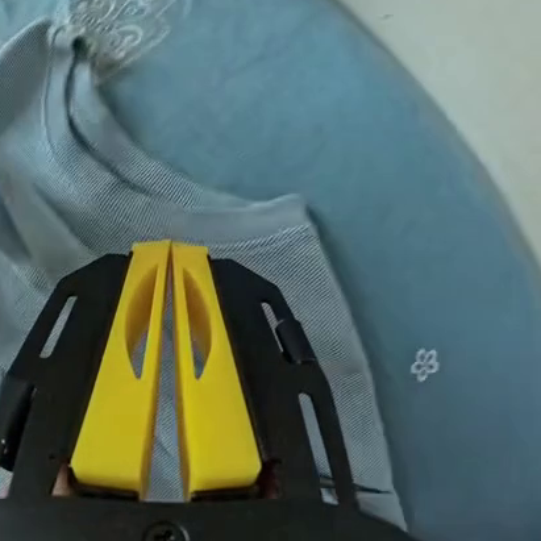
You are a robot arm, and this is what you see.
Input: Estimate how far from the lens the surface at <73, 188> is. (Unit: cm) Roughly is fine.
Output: 32 cm
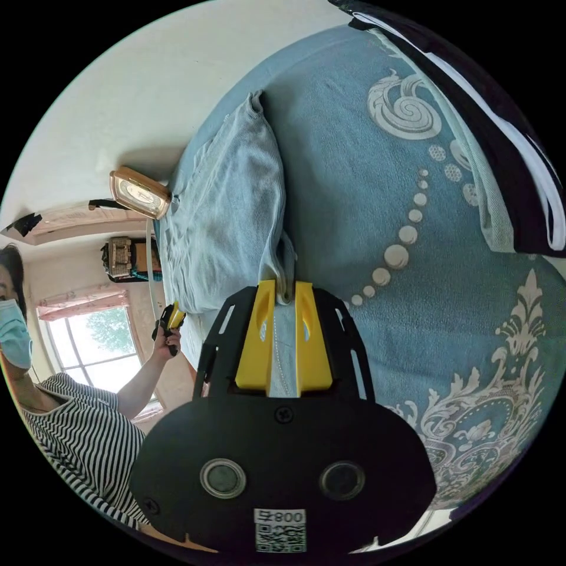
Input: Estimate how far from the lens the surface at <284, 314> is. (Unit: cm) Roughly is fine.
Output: 31 cm
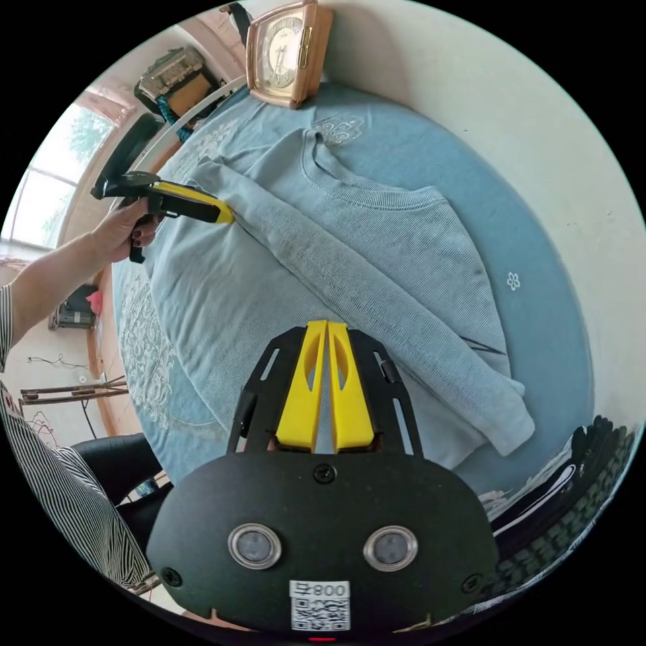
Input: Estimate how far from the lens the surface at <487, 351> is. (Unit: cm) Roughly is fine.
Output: 25 cm
